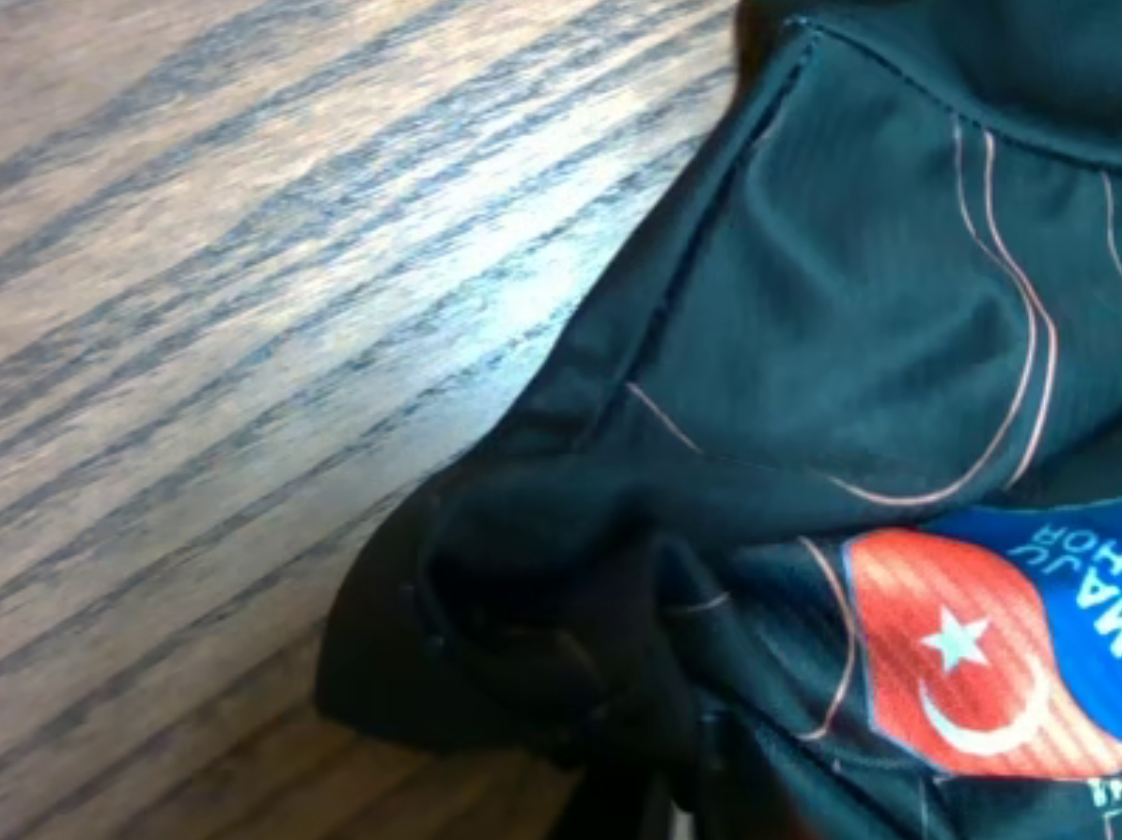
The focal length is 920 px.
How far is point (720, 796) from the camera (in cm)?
7.2
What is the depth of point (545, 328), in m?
0.112
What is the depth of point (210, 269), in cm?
10.5
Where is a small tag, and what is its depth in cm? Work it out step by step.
Position in the image: (1021, 604)
Endpoints: (1007, 511), (1050, 775)
Size in pixels = √((1050 − 1007)² + (775 − 511)²) = 267 px
Actual size ≈ 2.8 cm
Depth = focal length × actual size / size in pixels = 920 × 2.8 / 267 = 9.6 cm
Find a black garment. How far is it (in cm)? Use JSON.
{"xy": [1098, 128], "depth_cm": 11.9}
